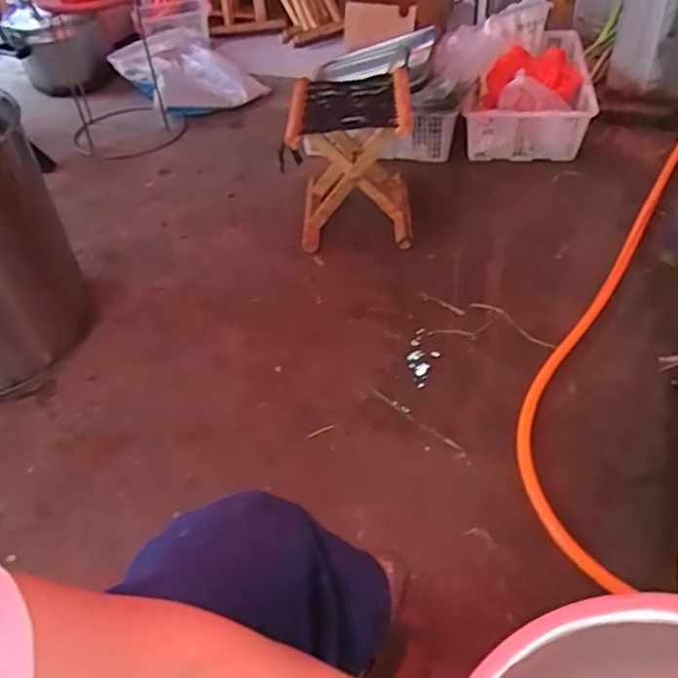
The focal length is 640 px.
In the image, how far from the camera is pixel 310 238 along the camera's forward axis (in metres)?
1.608

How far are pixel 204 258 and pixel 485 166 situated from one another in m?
0.833

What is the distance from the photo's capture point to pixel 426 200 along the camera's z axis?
74.27 inches

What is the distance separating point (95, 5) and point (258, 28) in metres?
0.850

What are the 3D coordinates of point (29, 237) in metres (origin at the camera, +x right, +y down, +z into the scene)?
(-0.693, -0.228, 1.431)

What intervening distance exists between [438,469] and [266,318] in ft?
1.785

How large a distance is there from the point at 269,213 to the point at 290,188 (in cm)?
9.9

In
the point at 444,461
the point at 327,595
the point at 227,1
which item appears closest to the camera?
the point at 327,595

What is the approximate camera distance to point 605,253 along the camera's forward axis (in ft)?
5.845

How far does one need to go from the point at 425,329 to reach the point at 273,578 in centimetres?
93.2

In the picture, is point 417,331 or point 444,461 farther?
point 417,331

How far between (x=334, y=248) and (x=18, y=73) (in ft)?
5.702

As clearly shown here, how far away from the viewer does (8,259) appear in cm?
144.6

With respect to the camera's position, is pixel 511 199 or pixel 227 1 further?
pixel 227 1

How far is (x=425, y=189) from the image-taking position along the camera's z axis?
1.861m

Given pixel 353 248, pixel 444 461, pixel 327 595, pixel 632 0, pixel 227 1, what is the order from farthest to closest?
pixel 227 1
pixel 632 0
pixel 353 248
pixel 444 461
pixel 327 595

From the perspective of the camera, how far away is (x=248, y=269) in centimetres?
155.3

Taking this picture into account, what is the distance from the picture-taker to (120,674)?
307 millimetres

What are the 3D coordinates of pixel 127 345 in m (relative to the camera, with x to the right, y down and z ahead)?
(-0.456, 0.014, 1.375)

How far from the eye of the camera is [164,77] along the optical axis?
2.165 meters

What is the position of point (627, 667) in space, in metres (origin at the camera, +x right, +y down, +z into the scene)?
(0.330, 0.376, 0.730)

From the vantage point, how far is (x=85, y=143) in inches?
83.21

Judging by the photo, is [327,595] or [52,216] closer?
[327,595]
